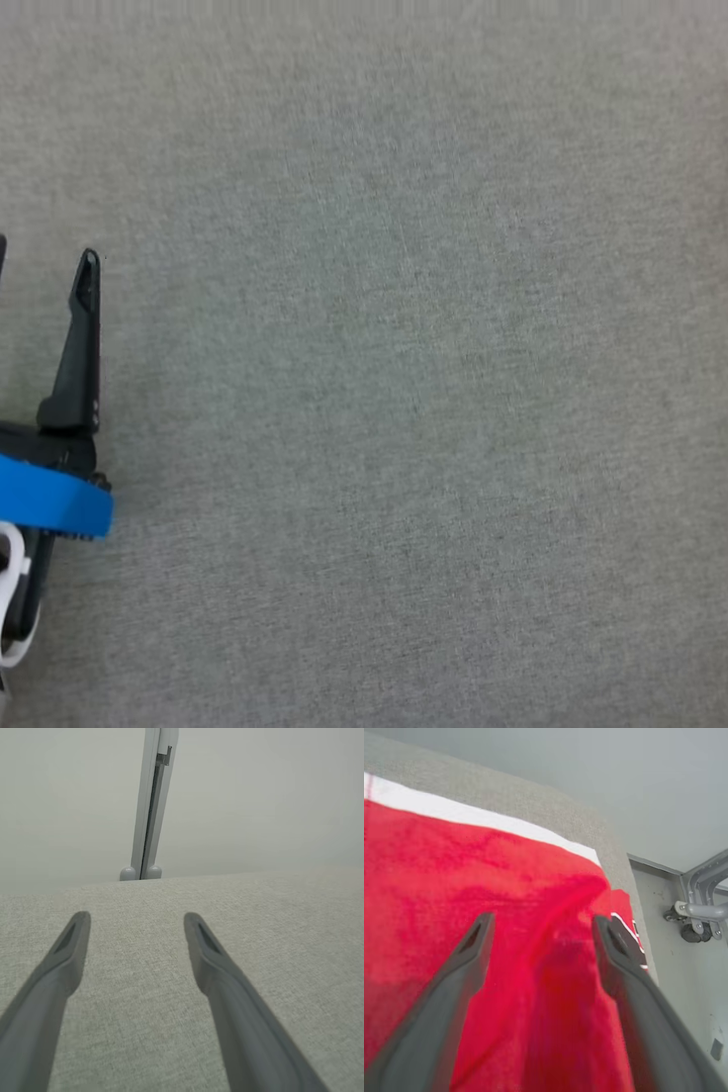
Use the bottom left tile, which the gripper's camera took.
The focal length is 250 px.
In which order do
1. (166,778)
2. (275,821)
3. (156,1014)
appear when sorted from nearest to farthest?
(156,1014) → (166,778) → (275,821)

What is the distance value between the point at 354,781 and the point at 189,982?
0.871 meters

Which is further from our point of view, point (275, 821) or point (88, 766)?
point (275, 821)

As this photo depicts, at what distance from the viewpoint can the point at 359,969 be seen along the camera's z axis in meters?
0.225

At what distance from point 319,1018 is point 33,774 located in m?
0.508

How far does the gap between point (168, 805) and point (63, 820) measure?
0.751 ft

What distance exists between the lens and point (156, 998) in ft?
0.514

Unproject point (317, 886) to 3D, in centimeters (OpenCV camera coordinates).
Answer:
(19.3, -3.5, 38.3)

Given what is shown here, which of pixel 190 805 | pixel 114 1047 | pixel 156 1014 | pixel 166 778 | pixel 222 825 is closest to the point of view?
pixel 114 1047

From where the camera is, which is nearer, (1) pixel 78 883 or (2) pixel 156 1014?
(2) pixel 156 1014

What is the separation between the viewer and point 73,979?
7.7 cm

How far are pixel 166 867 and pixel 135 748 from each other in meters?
0.278

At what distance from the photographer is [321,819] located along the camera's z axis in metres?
0.784

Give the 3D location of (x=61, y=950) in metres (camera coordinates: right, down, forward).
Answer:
(-0.039, 0.013, 0.077)

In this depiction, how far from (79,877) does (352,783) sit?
31.85 inches

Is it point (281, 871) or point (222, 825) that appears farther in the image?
point (222, 825)

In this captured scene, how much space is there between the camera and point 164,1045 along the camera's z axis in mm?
133

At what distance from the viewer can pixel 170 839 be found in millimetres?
594

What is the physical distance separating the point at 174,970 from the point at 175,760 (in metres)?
0.468

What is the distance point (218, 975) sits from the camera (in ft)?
0.253

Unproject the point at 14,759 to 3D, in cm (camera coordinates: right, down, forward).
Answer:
(-27.6, -25.3, 36.1)

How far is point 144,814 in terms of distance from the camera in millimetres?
528

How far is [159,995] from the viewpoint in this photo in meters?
0.158
